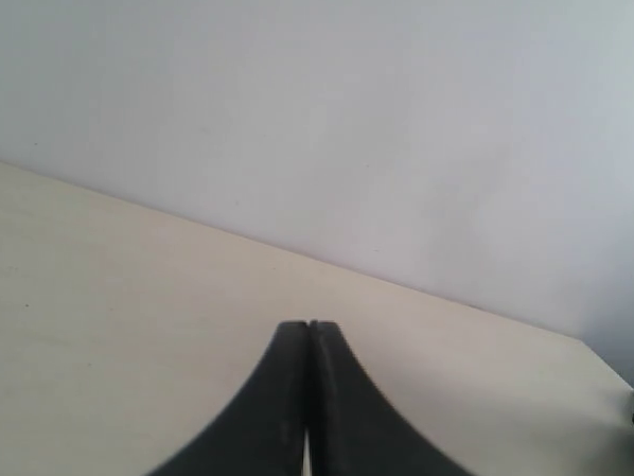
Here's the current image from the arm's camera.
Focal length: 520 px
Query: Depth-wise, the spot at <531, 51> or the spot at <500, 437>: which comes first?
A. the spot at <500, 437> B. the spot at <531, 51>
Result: A. the spot at <500, 437>
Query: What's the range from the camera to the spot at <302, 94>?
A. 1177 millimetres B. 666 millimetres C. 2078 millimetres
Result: B. 666 millimetres
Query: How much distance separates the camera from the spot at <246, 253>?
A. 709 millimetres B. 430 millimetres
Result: A. 709 millimetres
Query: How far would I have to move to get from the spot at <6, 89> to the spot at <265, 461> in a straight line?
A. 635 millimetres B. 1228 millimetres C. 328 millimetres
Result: A. 635 millimetres
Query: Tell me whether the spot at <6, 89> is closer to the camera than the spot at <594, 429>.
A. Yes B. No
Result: A. Yes
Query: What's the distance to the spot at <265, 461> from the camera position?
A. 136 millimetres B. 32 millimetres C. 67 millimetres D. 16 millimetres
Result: C. 67 millimetres
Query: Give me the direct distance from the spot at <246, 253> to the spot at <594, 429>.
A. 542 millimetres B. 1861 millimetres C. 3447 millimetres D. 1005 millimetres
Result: A. 542 millimetres
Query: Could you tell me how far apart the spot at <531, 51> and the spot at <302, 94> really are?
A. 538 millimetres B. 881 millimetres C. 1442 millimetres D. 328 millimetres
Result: D. 328 millimetres
